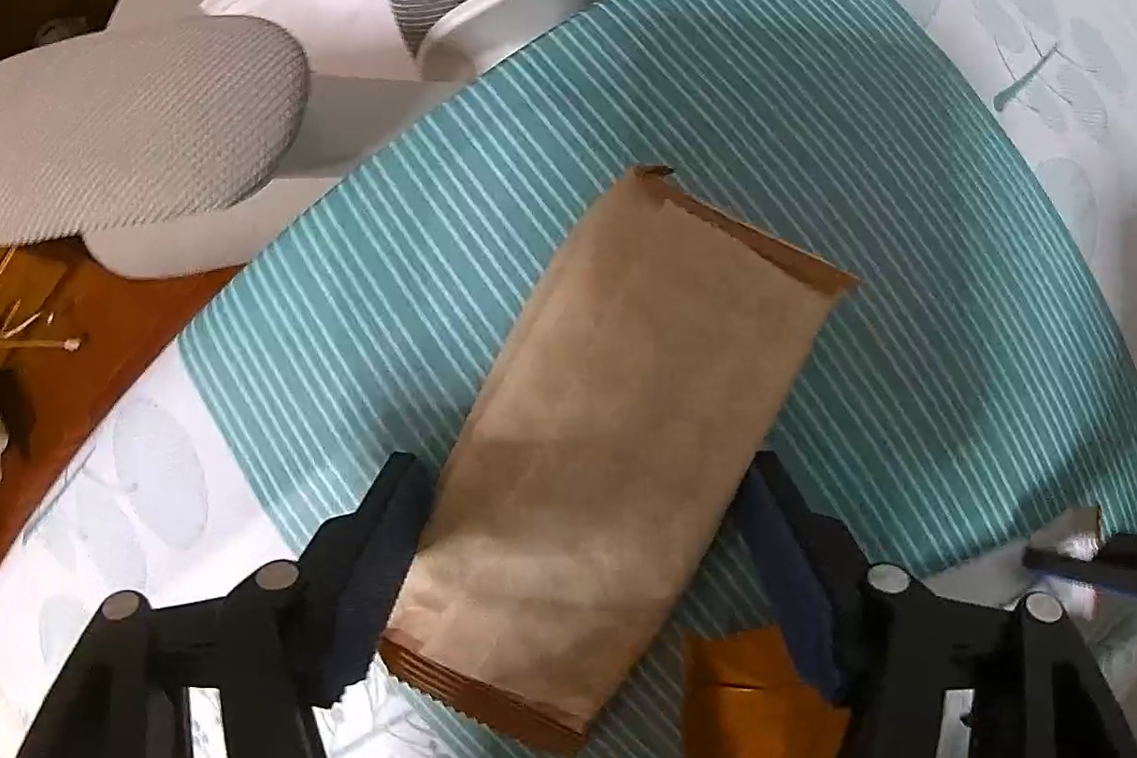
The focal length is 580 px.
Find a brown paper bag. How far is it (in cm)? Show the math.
Location: (626, 433)
Opposite edges: (479, 393), (719, 527)
Span in pixels = √((719 - 479)² + (527 - 393)²) = 275 px
Real span ≈ 5.3 cm
Distance from the camera = focal length · real span / span in pixels = 580 · 5.3 / 275 = 11.2 cm
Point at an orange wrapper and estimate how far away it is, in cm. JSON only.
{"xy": [753, 732], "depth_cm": 9.1}
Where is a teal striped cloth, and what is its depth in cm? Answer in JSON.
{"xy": [907, 208], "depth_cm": 11.6}
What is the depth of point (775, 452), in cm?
11.0
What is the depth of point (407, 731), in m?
0.103
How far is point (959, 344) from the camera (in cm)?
11.1
